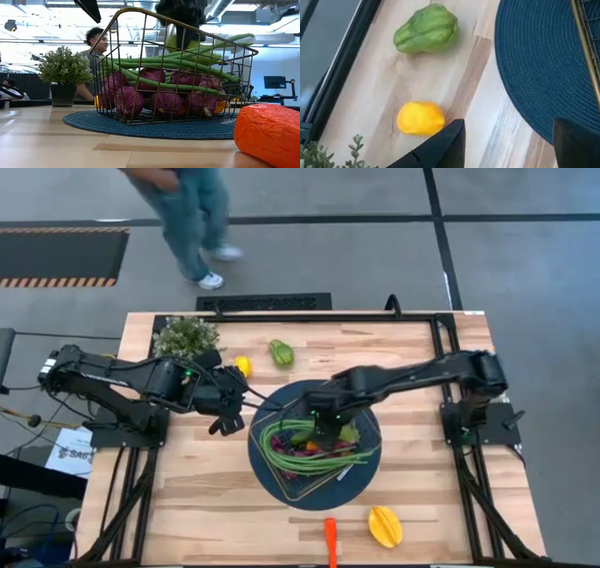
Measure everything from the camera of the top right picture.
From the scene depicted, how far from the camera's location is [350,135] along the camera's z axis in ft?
1.46

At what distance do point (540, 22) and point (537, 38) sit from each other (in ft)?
0.07

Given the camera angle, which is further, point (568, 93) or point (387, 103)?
point (387, 103)

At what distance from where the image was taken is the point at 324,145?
1.515 ft

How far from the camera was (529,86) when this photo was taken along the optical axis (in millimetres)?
341

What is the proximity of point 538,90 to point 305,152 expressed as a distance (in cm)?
28.2

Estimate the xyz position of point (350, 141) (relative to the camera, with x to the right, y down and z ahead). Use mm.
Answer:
(-158, 93, 443)

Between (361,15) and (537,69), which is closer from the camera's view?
(537,69)

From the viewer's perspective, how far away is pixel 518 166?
32.7 cm

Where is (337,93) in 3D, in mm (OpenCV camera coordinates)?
(-188, 16, 469)

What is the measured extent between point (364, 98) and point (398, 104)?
0.07m

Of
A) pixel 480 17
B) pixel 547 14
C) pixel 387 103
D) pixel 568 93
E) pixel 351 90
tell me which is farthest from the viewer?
pixel 351 90

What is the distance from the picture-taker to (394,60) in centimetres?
44.1

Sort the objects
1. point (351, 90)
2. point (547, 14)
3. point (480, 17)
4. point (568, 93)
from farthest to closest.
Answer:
point (351, 90) > point (480, 17) > point (547, 14) > point (568, 93)

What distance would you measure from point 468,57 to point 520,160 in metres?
0.16

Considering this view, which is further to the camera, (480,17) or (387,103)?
(387,103)

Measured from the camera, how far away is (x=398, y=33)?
397mm

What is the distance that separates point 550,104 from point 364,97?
295 millimetres

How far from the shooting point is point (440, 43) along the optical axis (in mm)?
365

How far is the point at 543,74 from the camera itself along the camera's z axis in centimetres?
33.7

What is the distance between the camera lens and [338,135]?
45.5 centimetres

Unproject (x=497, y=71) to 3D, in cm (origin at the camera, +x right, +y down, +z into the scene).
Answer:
(6.9, -1.8, 36.5)

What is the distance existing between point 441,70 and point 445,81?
0.064 feet
